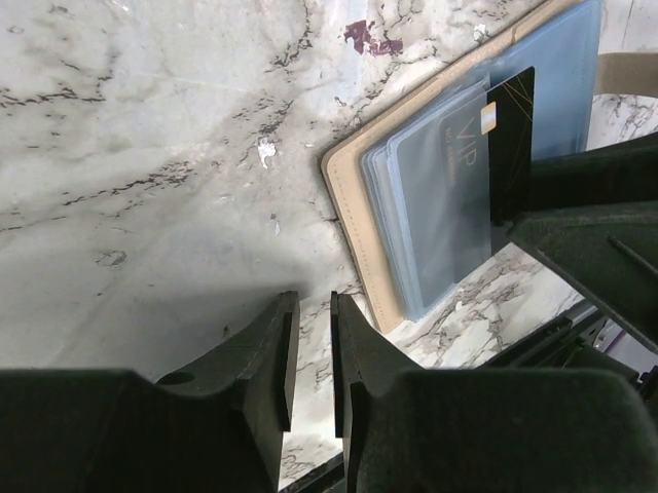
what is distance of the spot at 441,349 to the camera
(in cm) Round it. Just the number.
25
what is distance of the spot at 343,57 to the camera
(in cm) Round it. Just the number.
12
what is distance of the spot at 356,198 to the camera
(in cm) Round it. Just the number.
15
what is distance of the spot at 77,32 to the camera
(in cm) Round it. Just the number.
8
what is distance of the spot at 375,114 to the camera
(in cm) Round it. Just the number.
14
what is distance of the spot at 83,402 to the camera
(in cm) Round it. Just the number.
3
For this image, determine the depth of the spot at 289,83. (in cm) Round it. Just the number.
12
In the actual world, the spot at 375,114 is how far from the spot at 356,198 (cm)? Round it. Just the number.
3
